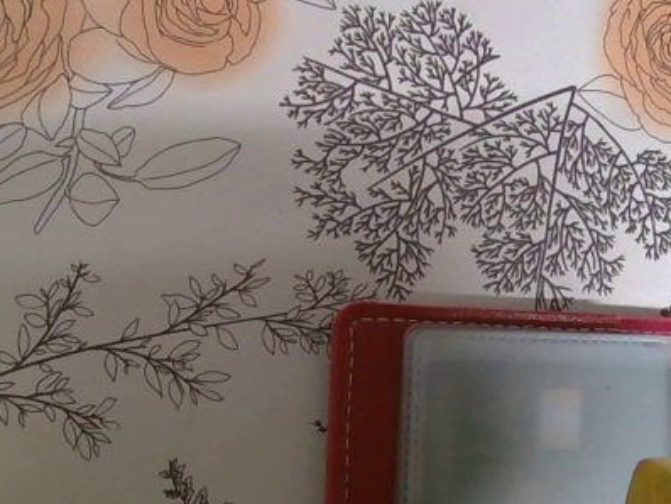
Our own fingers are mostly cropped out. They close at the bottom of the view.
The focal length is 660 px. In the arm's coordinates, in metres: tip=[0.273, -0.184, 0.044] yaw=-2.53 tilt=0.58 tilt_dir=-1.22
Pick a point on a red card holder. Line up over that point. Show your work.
Red card holder: at (372, 334)
Spot straight below the gripper: (277, 450)
Gap right in the picture ≈ 0.018 m
Gap up in the picture ≈ 0.022 m
Picture right, in the arm's axes = (cos(yaw), sin(yaw)) = (cos(-2.53), sin(-2.53)) = (-0.819, -0.574)
Picture up, in the arm's axes = (-sin(yaw), cos(yaw)) = (0.574, -0.819)
Move = gap right × picture right + gap up × picture up = 0.018 × (-0.819, -0.574) + 0.022 × (0.574, -0.819) = (-0.002, -0.028) m
Goal = tip + move = (0.273, -0.184) + (-0.002, -0.028) = (0.271, -0.212) m
Length of the move = √((-0.002)² + (-0.028)²) = 0.028 m
Lined up before moving (within 0.02 m)? 0.028 ≥ 0.02, so no
